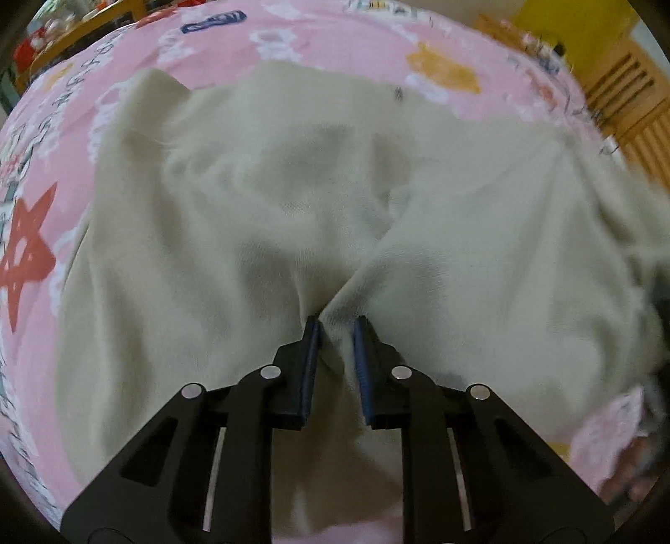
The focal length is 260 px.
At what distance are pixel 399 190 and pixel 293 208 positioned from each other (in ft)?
0.213

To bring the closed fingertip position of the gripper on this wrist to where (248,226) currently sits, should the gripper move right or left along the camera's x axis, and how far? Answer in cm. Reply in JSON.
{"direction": "left", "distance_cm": 4.6}

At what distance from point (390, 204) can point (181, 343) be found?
140mm

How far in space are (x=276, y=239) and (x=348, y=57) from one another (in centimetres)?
26.7

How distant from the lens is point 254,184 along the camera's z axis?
0.141 m

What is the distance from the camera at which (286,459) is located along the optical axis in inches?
3.67

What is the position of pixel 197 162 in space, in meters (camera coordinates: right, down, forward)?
(-0.095, -0.069, 0.150)

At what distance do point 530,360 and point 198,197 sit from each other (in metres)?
0.231

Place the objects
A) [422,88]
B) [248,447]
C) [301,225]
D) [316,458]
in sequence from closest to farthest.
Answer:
[248,447] → [316,458] → [301,225] → [422,88]

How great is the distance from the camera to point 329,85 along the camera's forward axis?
169mm

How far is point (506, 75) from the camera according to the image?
0.321m

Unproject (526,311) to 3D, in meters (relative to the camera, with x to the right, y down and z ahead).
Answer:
(0.118, 0.030, 0.128)

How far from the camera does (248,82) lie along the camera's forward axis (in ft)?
0.560

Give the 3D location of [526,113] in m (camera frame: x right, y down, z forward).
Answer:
(0.313, -0.246, 0.286)

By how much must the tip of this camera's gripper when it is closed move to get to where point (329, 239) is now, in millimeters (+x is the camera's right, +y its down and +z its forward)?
(-3, -47, 3)

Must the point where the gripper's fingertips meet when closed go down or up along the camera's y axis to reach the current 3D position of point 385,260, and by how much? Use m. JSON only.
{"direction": "up", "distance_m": 0.036}

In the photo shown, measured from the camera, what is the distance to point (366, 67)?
0.240m

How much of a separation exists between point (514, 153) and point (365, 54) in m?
0.221

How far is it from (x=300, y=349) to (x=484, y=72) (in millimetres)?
495

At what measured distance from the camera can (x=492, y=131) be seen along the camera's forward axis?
0.183 m

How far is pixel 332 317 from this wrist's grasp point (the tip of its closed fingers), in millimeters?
14

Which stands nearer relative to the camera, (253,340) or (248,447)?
(248,447)

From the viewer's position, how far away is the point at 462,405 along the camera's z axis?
6.7 centimetres

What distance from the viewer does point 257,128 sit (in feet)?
0.499

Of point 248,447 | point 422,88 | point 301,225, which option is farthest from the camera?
point 422,88

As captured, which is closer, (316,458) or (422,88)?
(316,458)
